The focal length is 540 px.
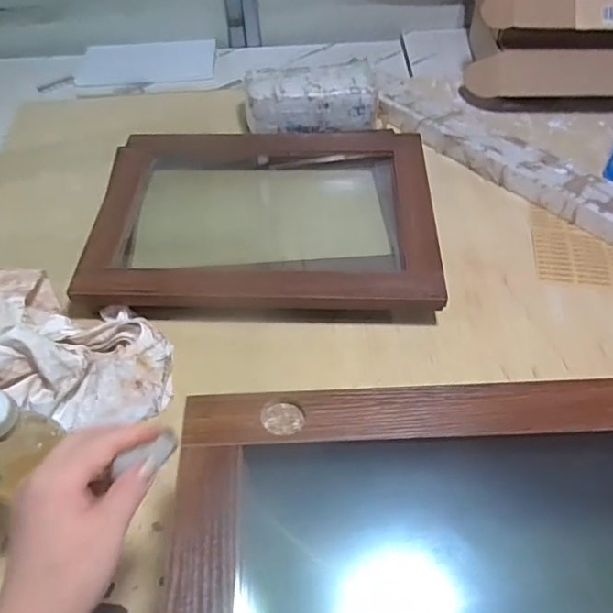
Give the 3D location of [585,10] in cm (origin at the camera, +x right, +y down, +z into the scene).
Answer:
(45.2, -47.9, 90.9)

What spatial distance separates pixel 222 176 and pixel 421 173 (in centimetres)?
31.4

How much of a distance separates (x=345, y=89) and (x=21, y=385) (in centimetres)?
65.4

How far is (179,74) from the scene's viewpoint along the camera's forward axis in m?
1.17

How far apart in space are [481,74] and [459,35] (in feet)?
0.85

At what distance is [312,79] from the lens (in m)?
0.91

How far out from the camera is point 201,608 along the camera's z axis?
0.33 m

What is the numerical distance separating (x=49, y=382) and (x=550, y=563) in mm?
546

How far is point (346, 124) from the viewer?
934mm

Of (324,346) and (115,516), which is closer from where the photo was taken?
(115,516)

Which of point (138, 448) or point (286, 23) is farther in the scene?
point (286, 23)

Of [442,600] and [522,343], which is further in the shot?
[522,343]

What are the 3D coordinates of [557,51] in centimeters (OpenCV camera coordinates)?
(41.8, -42.4, 93.1)

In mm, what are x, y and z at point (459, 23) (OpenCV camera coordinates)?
(340, -630, 1242)

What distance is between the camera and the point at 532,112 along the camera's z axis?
1016 mm

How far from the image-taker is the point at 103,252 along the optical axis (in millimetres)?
712

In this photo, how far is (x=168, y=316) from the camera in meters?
0.72

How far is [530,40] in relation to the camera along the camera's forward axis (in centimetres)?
96.3

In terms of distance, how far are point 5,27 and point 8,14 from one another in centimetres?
2.8

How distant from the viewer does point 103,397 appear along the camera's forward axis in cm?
59.4

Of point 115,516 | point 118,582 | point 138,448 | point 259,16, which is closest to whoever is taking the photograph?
point 115,516

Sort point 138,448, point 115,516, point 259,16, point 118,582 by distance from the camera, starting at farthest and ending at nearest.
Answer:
point 259,16, point 118,582, point 138,448, point 115,516

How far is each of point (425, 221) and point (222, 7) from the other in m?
0.76
